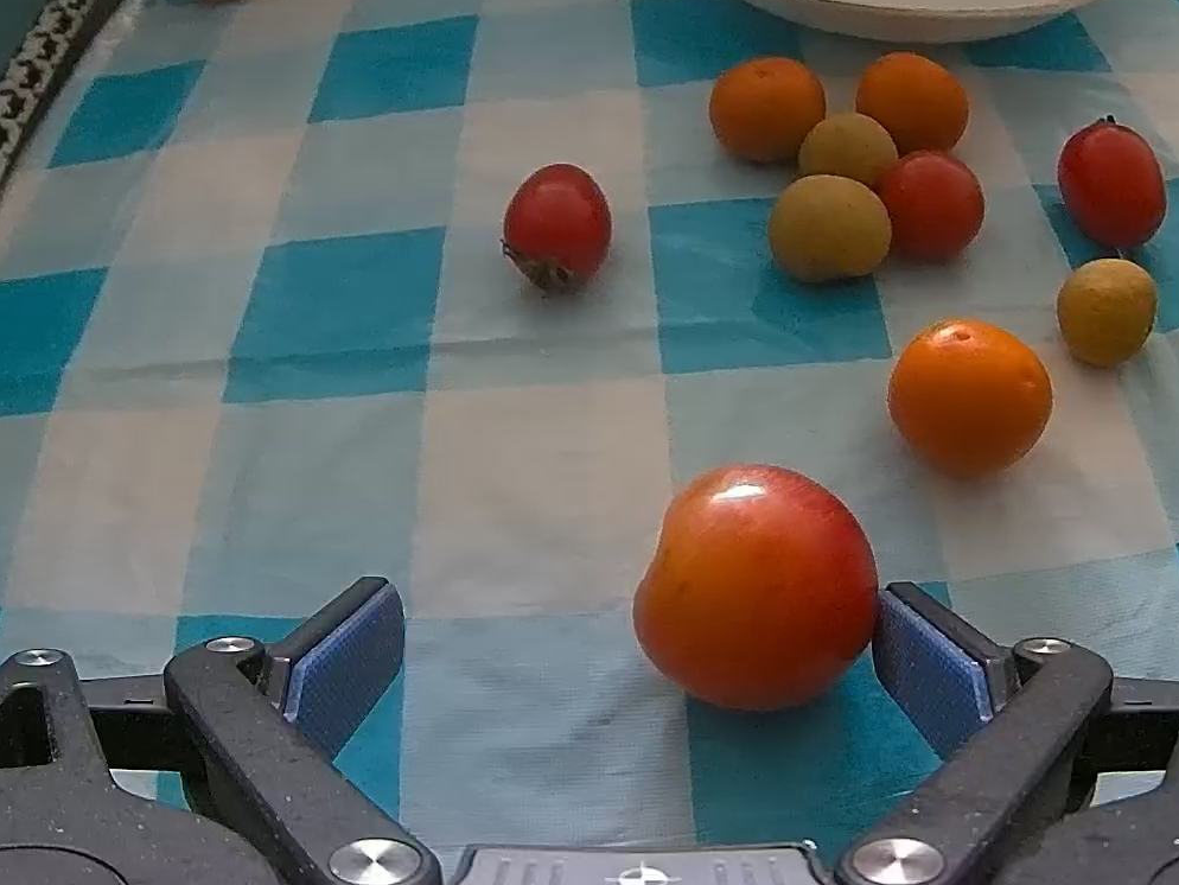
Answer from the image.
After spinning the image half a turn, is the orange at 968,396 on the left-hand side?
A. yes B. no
A
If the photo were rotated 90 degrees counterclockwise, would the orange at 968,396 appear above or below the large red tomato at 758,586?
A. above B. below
A
